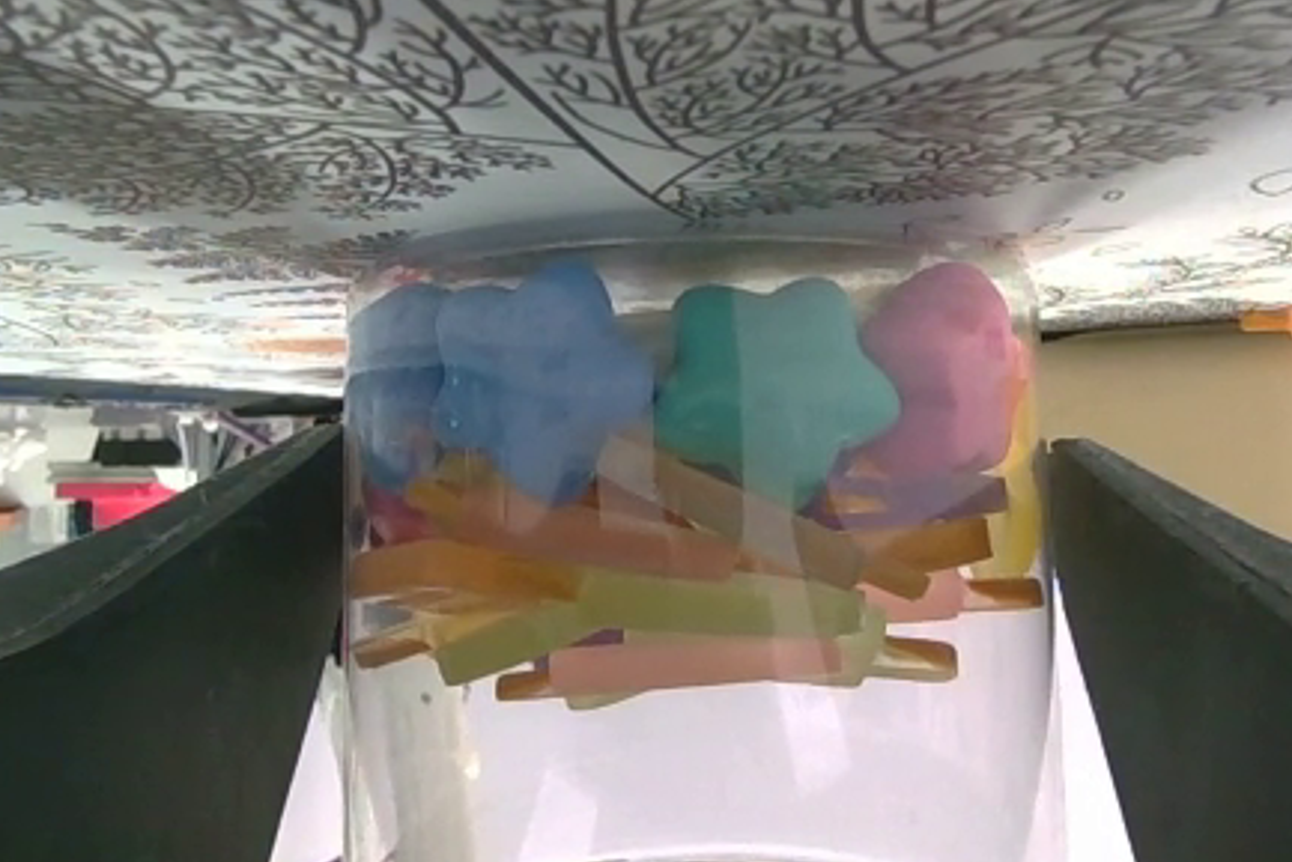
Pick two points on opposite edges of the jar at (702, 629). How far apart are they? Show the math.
Actual size ≈ 7.8 cm
Edges: (347, 629), (1048, 629)
Size in the image = 1048 − 347 = 701 px
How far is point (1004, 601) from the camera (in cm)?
12.5
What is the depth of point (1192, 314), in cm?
21.8
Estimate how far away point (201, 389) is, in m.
0.488
